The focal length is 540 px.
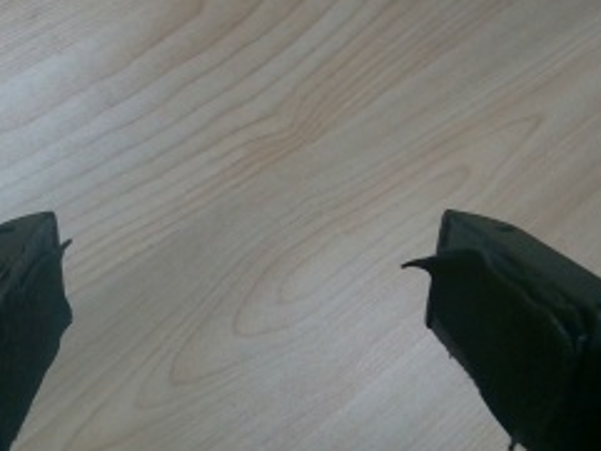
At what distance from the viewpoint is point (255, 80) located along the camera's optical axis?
0.230m

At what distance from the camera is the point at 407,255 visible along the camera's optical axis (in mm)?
234

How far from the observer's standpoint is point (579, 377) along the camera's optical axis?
0.250 feet

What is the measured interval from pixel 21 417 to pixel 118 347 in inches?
4.45

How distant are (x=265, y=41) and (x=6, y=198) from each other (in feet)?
0.412

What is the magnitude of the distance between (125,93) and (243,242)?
76 millimetres

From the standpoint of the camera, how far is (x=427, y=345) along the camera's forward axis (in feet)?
0.746

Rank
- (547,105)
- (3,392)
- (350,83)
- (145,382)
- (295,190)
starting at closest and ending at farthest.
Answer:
1. (3,392)
2. (145,382)
3. (295,190)
4. (350,83)
5. (547,105)

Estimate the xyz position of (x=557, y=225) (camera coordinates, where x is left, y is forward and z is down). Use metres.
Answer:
(-0.112, 0.262, 0.001)

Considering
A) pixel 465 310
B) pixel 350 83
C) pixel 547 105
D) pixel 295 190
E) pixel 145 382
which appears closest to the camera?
pixel 465 310

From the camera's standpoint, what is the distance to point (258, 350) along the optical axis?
0.203 meters

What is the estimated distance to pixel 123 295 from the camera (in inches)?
7.54

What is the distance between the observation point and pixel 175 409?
0.617 feet

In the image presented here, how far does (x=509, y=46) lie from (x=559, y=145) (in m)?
0.052

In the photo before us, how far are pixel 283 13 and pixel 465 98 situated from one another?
90mm

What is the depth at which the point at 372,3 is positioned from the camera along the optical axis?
25.9 cm

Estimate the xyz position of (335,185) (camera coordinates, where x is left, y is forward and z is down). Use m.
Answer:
(-0.013, 0.230, -0.016)

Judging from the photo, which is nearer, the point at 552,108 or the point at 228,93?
the point at 228,93

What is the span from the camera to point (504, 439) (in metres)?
0.229

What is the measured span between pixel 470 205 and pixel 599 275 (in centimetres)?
6.8

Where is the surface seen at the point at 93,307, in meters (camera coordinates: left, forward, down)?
(0.075, 0.187, 0.030)

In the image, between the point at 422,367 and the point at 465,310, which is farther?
the point at 422,367

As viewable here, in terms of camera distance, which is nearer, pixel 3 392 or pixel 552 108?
pixel 3 392
